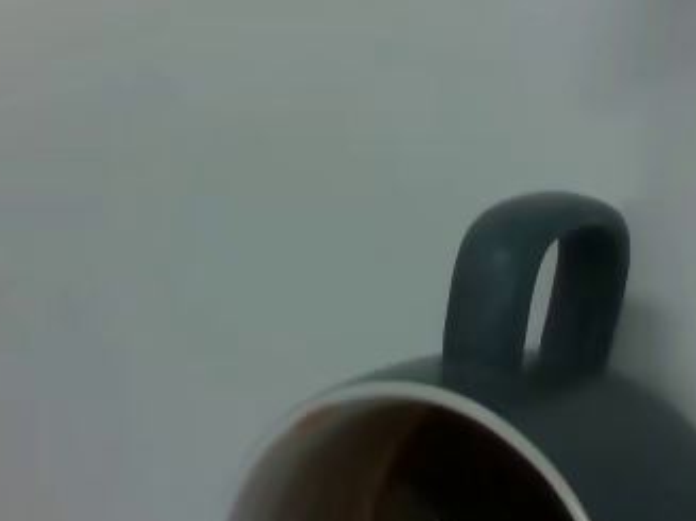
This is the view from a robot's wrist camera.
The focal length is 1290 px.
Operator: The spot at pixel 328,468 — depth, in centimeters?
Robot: 26.7 centimeters
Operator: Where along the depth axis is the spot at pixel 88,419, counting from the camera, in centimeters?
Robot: 37.4 centimeters
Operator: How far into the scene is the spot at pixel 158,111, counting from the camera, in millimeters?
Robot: 368 millimeters
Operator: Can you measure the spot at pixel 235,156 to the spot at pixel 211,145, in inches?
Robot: 0.3 inches
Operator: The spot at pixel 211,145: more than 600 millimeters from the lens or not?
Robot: no
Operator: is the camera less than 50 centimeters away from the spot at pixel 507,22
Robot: yes
